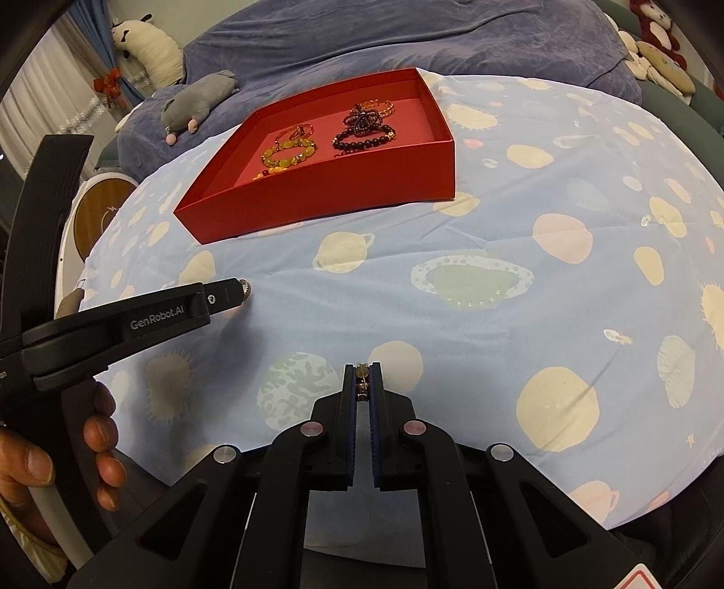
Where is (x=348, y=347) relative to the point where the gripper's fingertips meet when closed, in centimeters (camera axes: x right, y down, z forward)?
(-1.0, -1.3, 2.5)

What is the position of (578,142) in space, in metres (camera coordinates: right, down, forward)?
(0.231, -0.174, 0.195)

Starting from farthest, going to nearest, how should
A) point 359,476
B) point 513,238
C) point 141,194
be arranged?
point 141,194, point 513,238, point 359,476

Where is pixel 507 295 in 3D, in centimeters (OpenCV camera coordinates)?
(8.1, -0.6, 14.4)

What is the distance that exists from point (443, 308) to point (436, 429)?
8.5cm

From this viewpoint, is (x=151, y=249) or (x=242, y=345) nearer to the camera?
(x=242, y=345)

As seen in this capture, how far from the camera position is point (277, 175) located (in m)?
0.18

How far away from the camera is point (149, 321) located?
3.35 inches

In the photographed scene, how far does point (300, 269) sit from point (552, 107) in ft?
1.27

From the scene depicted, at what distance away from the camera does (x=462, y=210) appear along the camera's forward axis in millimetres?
180

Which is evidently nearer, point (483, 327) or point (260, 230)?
point (483, 327)

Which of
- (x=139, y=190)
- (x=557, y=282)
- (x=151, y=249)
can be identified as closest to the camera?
(x=557, y=282)

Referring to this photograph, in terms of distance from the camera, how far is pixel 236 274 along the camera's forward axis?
208mm

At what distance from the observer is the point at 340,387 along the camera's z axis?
0.14m

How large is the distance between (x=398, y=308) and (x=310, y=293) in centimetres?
5.9

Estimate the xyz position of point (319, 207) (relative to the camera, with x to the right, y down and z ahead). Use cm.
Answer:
(-3.4, -7.4, 20.3)

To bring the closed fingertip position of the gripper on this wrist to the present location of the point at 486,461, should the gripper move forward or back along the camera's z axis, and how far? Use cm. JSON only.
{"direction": "back", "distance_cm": 6.7}

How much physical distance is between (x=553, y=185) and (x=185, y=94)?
51.75 inches

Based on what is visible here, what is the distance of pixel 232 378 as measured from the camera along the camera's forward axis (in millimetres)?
163

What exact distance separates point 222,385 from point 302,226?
5.18 inches

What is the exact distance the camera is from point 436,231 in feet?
0.58

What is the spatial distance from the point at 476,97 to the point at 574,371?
363 millimetres

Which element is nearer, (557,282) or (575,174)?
(557,282)

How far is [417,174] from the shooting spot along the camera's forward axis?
17.3cm

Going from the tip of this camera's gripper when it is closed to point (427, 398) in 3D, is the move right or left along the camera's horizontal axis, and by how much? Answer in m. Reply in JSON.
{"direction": "right", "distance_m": 0.030}

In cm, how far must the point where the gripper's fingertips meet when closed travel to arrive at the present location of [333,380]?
2.5

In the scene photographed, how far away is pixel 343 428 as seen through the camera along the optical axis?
0.268ft
